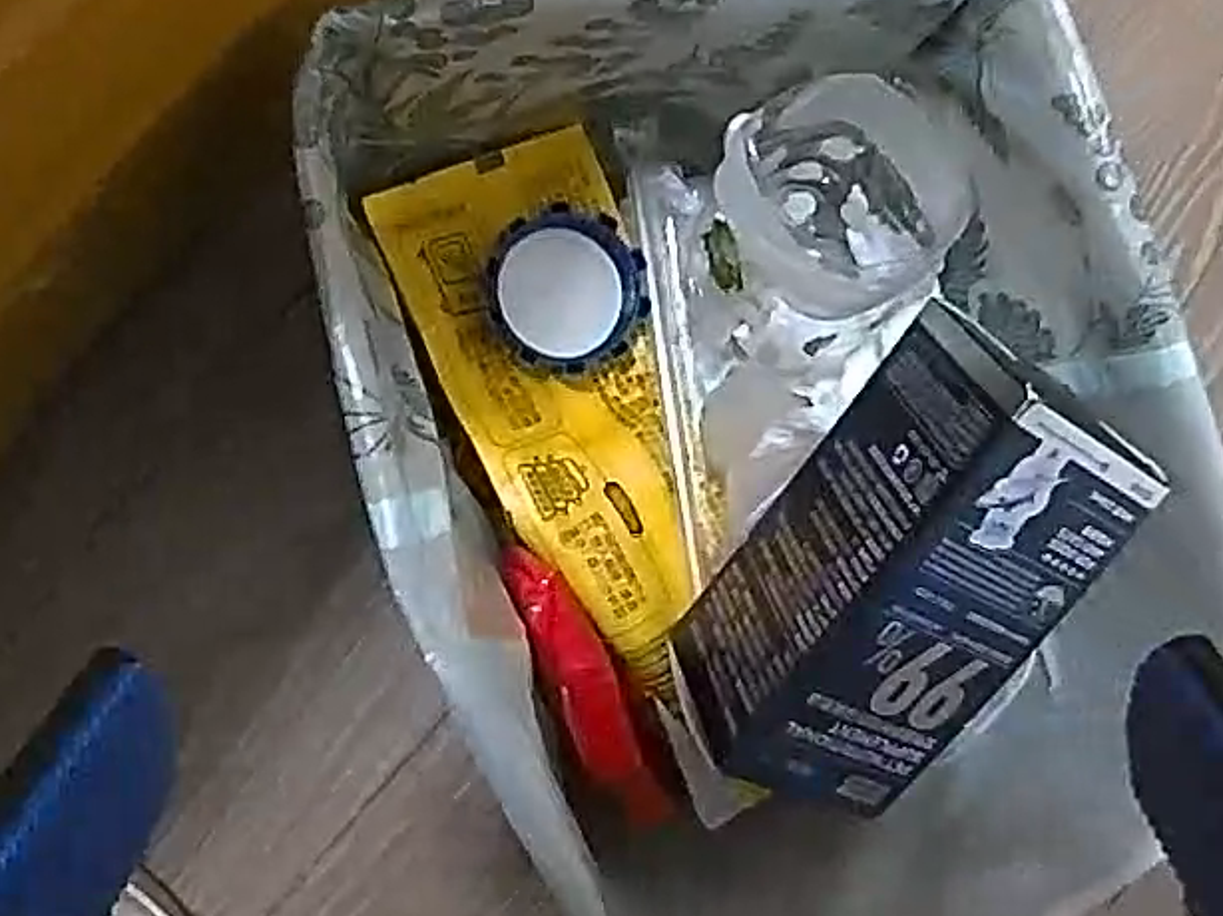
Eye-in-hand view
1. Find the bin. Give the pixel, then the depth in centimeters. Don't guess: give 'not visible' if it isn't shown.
<1200, 556>, 29 centimetres
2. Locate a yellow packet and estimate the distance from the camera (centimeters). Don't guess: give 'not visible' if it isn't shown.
<542, 397>, 35 centimetres
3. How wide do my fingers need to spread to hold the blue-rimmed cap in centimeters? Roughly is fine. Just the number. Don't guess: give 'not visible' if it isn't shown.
4
